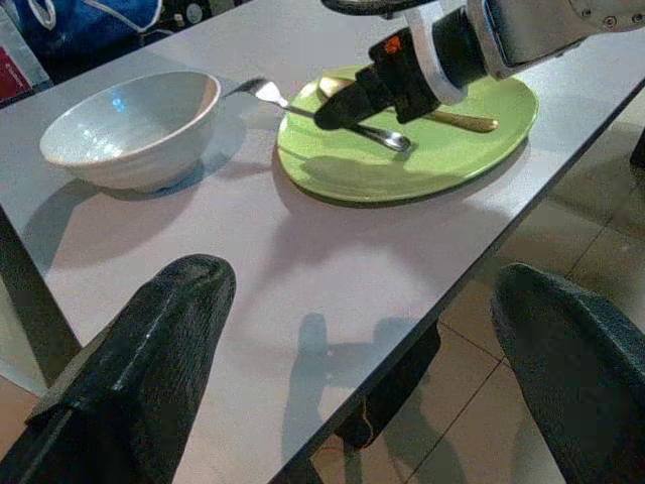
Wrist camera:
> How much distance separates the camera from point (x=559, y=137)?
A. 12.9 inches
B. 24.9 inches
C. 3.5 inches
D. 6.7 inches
A
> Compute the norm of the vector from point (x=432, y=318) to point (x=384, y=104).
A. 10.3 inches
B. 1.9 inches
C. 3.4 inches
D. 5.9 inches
D
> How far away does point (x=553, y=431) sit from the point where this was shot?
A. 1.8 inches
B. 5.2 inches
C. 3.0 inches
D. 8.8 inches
C
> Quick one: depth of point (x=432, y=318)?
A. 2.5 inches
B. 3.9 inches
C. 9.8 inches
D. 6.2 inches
C
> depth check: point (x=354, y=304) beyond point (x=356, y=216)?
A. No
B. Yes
A
